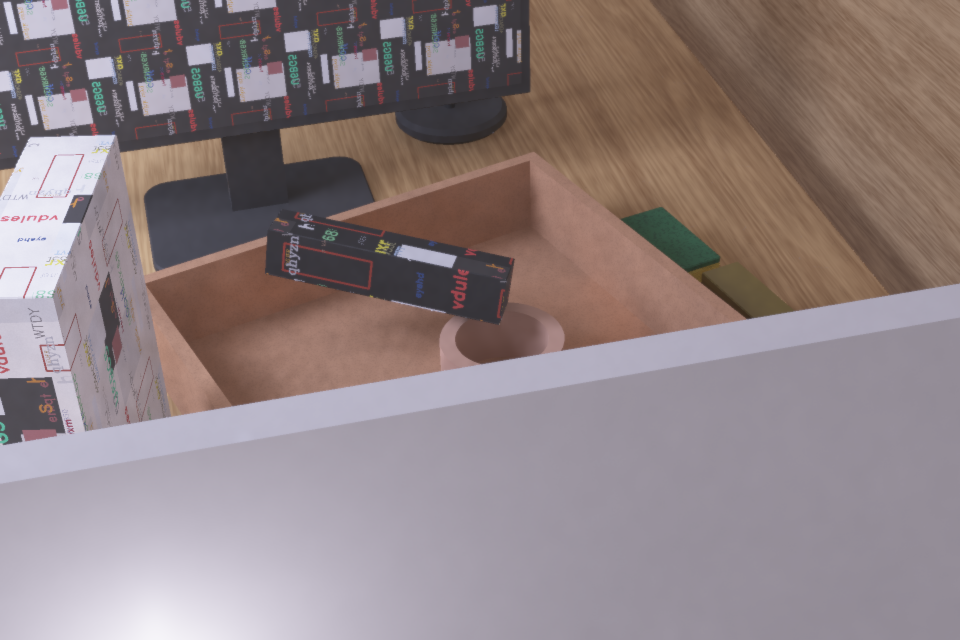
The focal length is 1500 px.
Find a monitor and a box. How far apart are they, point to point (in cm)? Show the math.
Monitor: pixel (245, 91), depth ≈ 138.4 cm
Box: pixel (389, 266), depth ≈ 121.4 cm
Difference across the image ≈ 22.0 cm
Depth difference = 138.4 - 121.4 = 17.0 cm
Total distance = √(difference across the image² + depth difference²) = √(22.0² + 17.0²) = 27.8 cm
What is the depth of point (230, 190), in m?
1.450
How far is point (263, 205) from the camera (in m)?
1.468
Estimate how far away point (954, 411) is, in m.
0.582
